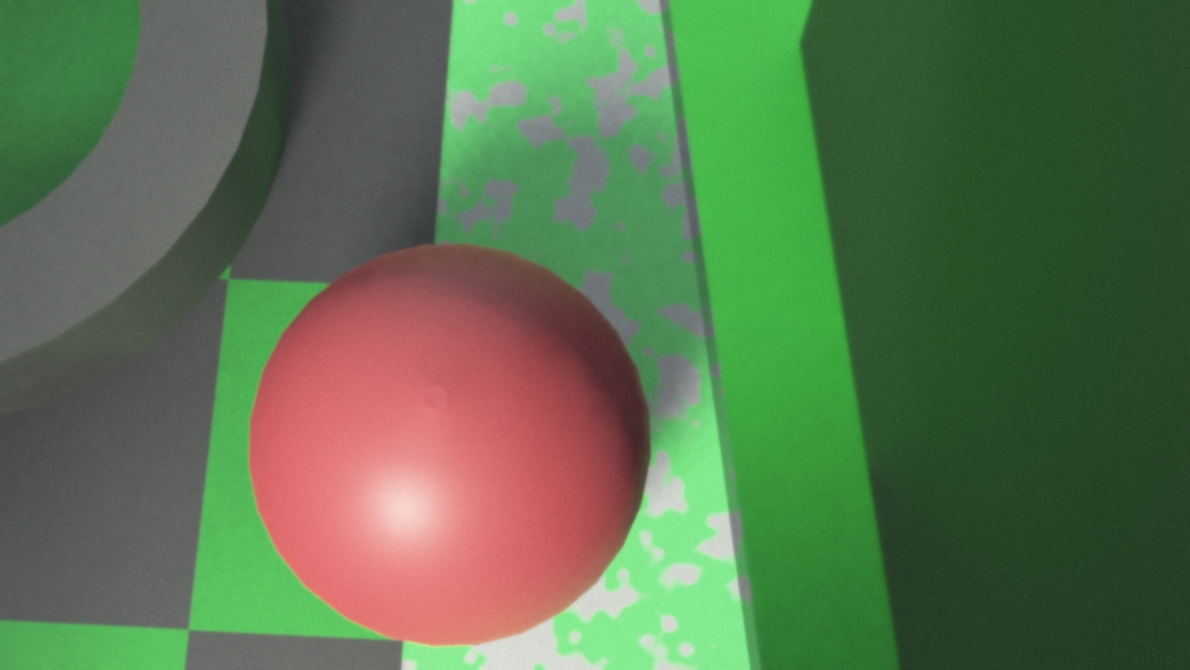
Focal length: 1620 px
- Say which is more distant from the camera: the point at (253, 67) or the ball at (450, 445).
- The point at (253, 67) is further.
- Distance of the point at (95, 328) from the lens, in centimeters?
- Depth: 24.4 cm.
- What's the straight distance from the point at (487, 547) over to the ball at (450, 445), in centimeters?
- Around 1.4 cm.
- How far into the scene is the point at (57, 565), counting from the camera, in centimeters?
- I'd estimate 25.3 cm.
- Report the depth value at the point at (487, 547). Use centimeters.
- 20.5 cm, roughly.
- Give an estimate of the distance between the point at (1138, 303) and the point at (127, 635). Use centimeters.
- It comes to 38.3 cm.
